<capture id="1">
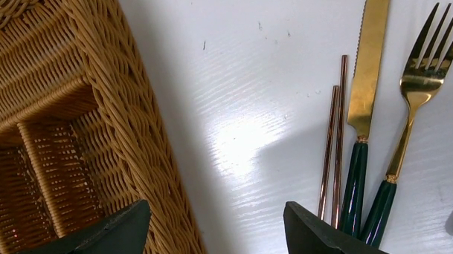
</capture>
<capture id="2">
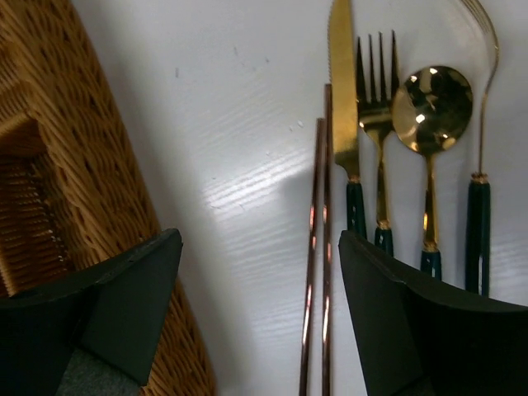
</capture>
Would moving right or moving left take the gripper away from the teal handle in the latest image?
Left
